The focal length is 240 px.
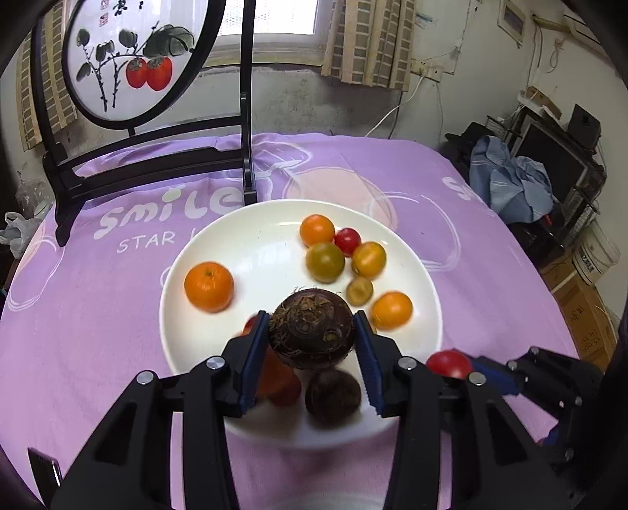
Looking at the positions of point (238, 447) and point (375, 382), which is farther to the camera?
point (238, 447)

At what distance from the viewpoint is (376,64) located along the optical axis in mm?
589

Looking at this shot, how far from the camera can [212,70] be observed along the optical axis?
62.5 centimetres

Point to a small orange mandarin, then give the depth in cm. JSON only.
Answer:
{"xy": [208, 285], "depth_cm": 18.7}

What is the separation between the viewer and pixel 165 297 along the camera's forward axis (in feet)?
0.583

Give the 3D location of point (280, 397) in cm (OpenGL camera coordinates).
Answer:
(-2.1, -9.7, -14.8)

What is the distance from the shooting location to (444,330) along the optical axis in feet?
0.726

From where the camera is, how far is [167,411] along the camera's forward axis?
2.48 inches

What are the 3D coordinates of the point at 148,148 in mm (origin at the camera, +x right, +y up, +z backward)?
(-332, 227, -374)

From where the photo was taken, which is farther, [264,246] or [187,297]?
[264,246]

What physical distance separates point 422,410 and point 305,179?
342mm

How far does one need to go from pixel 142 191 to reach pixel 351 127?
2.992ft

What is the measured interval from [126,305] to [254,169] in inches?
11.23

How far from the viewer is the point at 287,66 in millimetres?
686

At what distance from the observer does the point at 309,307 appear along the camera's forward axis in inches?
4.39

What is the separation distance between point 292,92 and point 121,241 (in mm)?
840

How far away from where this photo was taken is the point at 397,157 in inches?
17.06

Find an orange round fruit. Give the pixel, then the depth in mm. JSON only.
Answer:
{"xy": [316, 230], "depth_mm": 251}

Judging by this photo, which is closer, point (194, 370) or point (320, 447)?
point (194, 370)

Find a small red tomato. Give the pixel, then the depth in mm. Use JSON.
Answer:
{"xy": [347, 240], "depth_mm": 253}

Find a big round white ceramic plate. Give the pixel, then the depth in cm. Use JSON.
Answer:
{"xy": [204, 332], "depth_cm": 19.1}

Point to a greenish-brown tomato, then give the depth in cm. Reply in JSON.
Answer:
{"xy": [325, 261], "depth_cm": 22.5}
